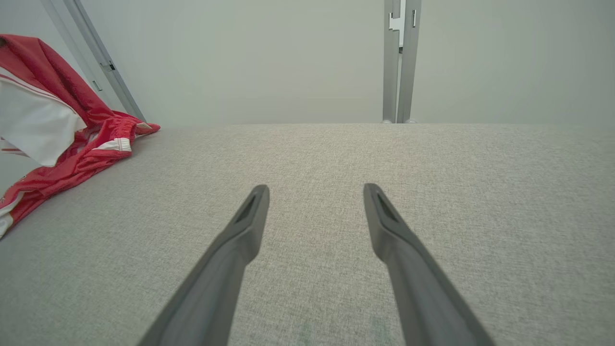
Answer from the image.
Is it the surface at <88, 254> or the surface at <572, 211> that's farther from the camera? surface at <88, 254>
How far away does the surface at <160, 291> sit from the point where this was shot in millimetres? Number only. 198
From this vantage point, how far off is the surface at <299, 211> in millimetres? Number only. 242
Which of the two, the surface at <354, 29> or the surface at <432, 147>, is further from the camera? surface at <354, 29>
Depth reading at the surface at <55, 14> in millimetres? Number only. 651
